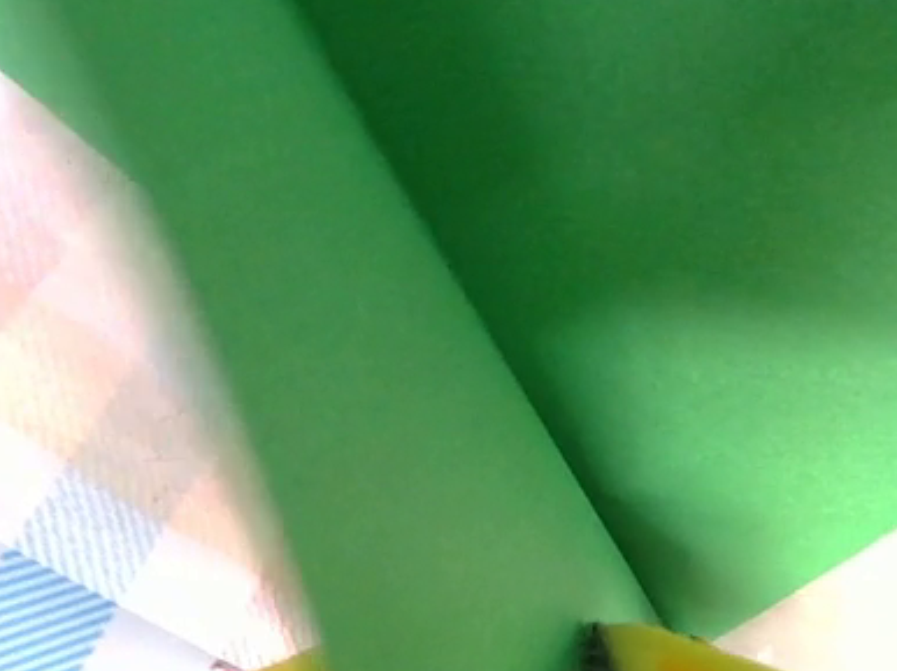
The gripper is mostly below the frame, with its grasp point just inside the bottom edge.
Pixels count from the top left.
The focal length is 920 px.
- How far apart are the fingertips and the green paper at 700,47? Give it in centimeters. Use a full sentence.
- From the end effector fingertips to the green paper at 700,47 it is 6.2 cm.
